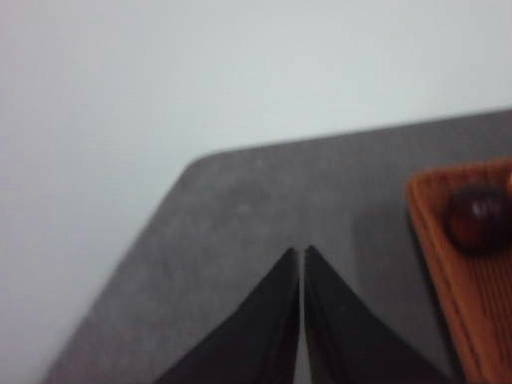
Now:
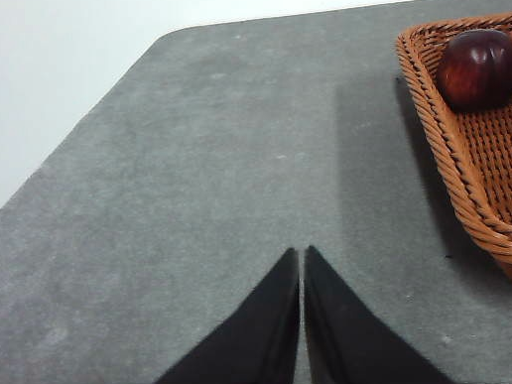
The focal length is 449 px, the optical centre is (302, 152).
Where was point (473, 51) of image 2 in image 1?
[474, 204]
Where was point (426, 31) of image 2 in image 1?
[431, 179]
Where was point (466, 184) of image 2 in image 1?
[477, 357]
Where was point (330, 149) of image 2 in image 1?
hidden
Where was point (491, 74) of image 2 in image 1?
[492, 226]
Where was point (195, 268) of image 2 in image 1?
out of view
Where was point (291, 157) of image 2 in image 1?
hidden
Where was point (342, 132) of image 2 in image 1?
[362, 273]
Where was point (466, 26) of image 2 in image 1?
[467, 172]
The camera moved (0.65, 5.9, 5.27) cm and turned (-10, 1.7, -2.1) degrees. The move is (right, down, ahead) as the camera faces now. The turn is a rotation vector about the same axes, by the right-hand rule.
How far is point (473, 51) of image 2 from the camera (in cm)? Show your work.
Match in image 1: (474, 204)
Lens distortion: small
Without the rotation = (474, 204) rotated by (10, -1.7, 2.1) degrees = (457, 131)
Disparity in y = 131 - 51 = 80 px
Pixels from centre = 131 - 152 = -21 px
Depth = (focal length · move down - pixels from centre · move ahead) / disparity = (449 · 5.9 - (-21) · 5.27) / 80 = (2649.1 - (-110.67)) / 80 = 2759.77 / 80 = 34.5 cm
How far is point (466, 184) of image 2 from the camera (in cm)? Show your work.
Match in image 1: (477, 357)
Lens distortion: small
Without the rotation = (477, 357) rotated by (10, -1.7, 2.1) degrees = (446, 272)
Disparity in y = 272 - 184 = 88 px
Pixels from centre = 272 - 152 = 120 px
Depth = (focal length · move down - pixels from centre · move ahead) / disparity = (449 · 5.9 - 120 · 5.27) / 88 = (2649.1 - 632.4) / 88 = 2016.7 / 88 = 22.9 cm
